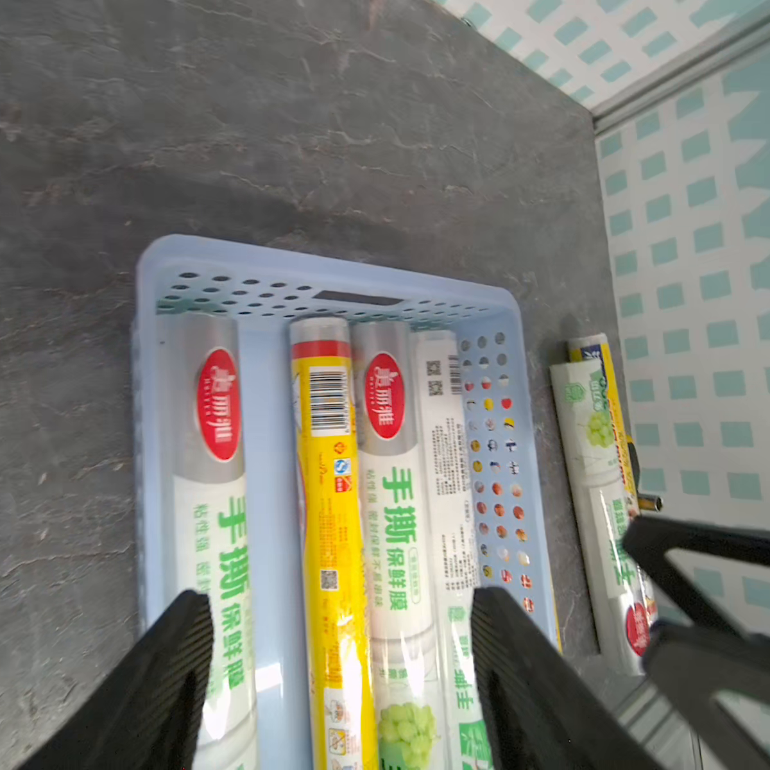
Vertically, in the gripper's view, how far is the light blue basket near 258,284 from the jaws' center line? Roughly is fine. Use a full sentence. The gripper-frame vertical offset from the gripper line to the light blue basket comes out to 29 mm up.
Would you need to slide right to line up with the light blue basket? No
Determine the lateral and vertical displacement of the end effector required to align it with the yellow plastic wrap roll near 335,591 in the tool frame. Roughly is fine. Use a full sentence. In the gripper's own frame, pointing the fingers straight at the yellow plastic wrap roll near 335,591 calls for a shift of 2 mm right and 132 mm down.
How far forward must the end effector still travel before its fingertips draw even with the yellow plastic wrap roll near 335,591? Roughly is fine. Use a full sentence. Along the gripper's pointing direction, the yellow plastic wrap roll near 335,591 lies ahead of the fingertips by 109 mm.
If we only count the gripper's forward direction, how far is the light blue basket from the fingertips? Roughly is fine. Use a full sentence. The fingertips would draw even with the light blue basket after a forward move of 146 mm.
